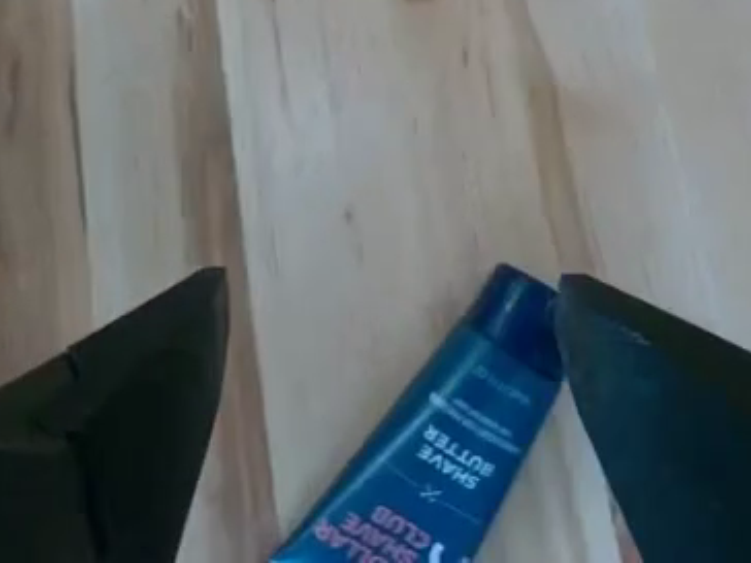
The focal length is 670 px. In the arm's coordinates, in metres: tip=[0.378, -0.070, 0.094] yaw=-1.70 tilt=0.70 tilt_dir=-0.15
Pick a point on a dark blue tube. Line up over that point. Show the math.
Dark blue tube: pixel (438, 442)
Spot straight below the gripper: (367, 368)
Gap right in the picture ≈ 0.017 m
Gap up in the picture ≈ -0.019 m
Picture right, in the arm's axes = (cos(yaw), sin(yaw)) = (cos(-1.70), sin(-1.70)) = (-0.129, -0.992)
Picture up, in the arm's axes = (-sin(yaw), cos(yaw)) = (0.992, -0.129)
Move = gap right * picture right + gap up * picture up = 0.017 * (-0.129, -0.992) + (-0.019) * (0.992, -0.129) = (-0.021, -0.014) m
New position = tip + move = (0.378, -0.070) + (-0.021, -0.014) = (0.357, -0.084) m
Length of the move = sqrt((-0.021)^2 + (-0.014)^2) = 0.025 m
Lined up already (within 0.02 m)? 0.025 >= 0.02, so no
